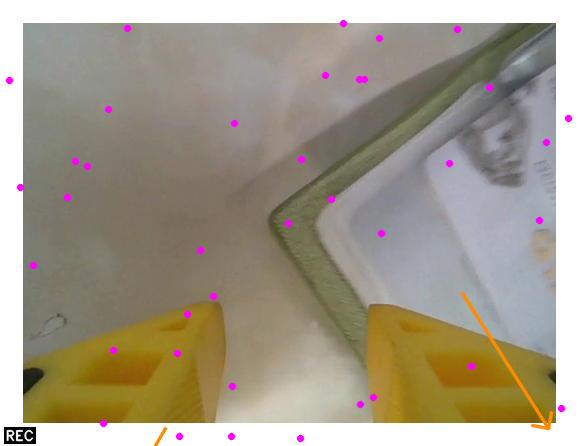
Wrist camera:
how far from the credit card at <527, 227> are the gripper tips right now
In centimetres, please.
approx. 7.3 cm
